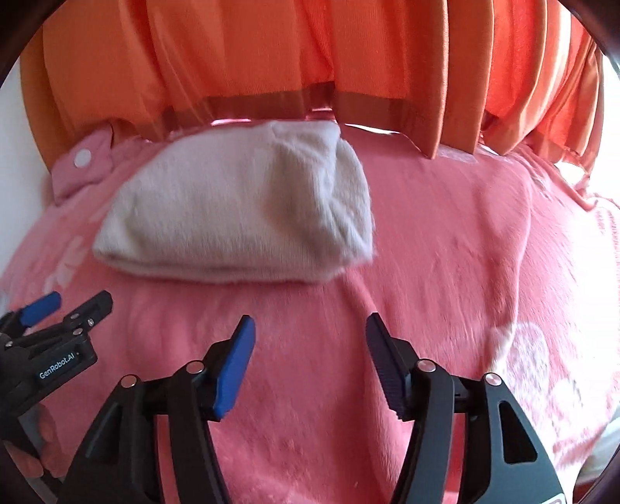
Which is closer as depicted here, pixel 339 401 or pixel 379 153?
pixel 339 401

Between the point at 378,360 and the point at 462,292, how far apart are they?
0.133m

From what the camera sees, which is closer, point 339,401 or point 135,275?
point 339,401

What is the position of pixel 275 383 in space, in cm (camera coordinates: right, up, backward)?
(-2.2, -8.2, -14.2)

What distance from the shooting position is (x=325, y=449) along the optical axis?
0.113 metres

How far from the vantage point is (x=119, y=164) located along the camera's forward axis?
390mm

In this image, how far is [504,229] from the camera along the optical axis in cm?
22.0

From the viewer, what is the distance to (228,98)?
0.401m

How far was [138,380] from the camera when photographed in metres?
0.064

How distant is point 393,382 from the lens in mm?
77

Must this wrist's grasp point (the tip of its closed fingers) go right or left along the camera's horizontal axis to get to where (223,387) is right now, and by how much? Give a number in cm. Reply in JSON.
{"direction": "left", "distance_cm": 3.0}

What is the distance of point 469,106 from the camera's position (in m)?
0.273

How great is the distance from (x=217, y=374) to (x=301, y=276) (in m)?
0.107

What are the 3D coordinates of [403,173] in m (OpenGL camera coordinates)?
(0.133, 0.121, -0.297)

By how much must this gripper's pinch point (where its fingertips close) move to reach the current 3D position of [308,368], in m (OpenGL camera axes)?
(-0.001, -0.036, -0.019)

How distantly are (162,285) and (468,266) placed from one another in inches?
11.40

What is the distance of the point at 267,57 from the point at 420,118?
30.0cm

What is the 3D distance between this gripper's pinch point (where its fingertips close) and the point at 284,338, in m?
0.043

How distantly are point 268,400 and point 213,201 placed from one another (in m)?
0.145

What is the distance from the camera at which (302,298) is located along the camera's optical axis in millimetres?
182

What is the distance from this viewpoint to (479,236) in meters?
0.217

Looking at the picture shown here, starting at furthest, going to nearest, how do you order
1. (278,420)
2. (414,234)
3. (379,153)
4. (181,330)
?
(379,153)
(414,234)
(181,330)
(278,420)

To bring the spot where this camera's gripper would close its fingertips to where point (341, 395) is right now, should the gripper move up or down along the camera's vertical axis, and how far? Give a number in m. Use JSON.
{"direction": "down", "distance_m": 0.051}

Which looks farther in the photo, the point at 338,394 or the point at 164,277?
the point at 164,277

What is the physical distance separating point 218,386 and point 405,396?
63 mm

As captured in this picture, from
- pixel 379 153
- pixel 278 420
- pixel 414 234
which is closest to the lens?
pixel 278 420

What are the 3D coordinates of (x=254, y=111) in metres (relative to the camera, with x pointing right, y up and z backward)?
(-0.115, 0.319, -0.432)
